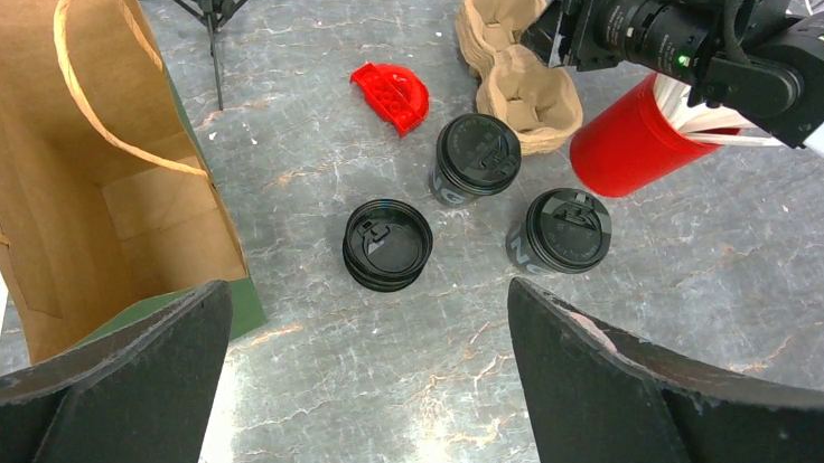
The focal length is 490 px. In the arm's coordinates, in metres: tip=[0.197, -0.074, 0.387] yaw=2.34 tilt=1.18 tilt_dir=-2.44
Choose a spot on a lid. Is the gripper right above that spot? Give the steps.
Lid: at (387, 241)
Spot straight below the gripper: (311, 352)
Offset right in the picture ≈ 0.076 m
Offset up in the picture ≈ 0.114 m
Picture right, in the arm's axes = (cos(yaw), sin(yaw)) = (cos(2.34), sin(2.34)) = (-0.696, 0.718)
Picture up, in the arm's axes = (-sin(yaw), cos(yaw)) = (-0.718, -0.696)
Move = offset right × picture right + offset up × picture up = 0.076 × (-0.696, 0.718) + 0.114 × (-0.718, -0.696) = (-0.135, -0.025) m
Target = tip + move = (0.197, -0.074) + (-0.135, -0.025) = (0.062, -0.099) m
Length of the move = √((-0.135)² + (-0.025)²) = 0.137 m
Lined up (within 0.02 m)? 0.137 ≥ 0.02, so no
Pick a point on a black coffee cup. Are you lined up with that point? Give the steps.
Black coffee cup: at (476, 168)
Spot straight below the gripper: (311, 352)
Offset right in the picture ≈ 0.153 m
Offset up in the picture ≈ 0.176 m
Picture right, in the arm's axes = (cos(yaw), sin(yaw)) = (cos(2.34), sin(2.34)) = (-0.696, 0.718)
Picture up, in the arm's axes = (-sin(yaw), cos(yaw)) = (-0.718, -0.696)
Move = offset right × picture right + offset up × picture up = 0.153 × (-0.696, 0.718) + 0.176 × (-0.718, -0.696) = (-0.233, -0.013) m
Target = tip + move = (0.197, -0.074) + (-0.233, -0.013) = (-0.036, -0.087) m
Length of the move = √((-0.233)² + (-0.013)²) = 0.233 m
Lined up (within 0.02 m)? 0.233 ≥ 0.02, so no
